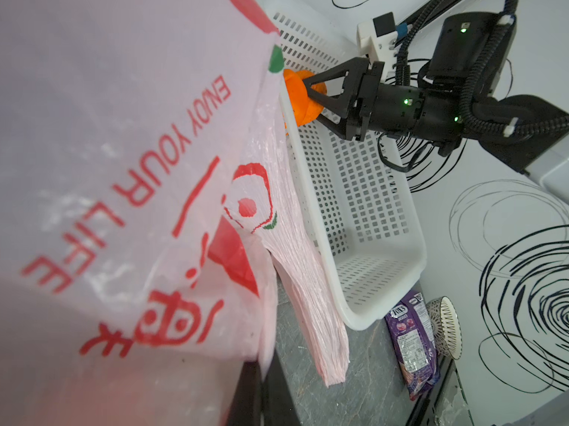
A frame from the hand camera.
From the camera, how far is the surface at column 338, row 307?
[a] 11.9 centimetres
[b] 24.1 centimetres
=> [b] 24.1 centimetres
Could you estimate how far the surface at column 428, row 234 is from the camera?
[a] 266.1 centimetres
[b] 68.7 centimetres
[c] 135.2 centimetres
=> [b] 68.7 centimetres
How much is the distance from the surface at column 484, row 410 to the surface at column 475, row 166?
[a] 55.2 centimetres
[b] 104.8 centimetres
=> [a] 55.2 centimetres
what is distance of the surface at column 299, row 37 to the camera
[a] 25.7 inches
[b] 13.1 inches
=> [b] 13.1 inches
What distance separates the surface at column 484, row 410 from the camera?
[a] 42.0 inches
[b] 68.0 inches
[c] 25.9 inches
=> [c] 25.9 inches
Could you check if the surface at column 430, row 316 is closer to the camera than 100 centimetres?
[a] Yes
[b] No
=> [a] Yes
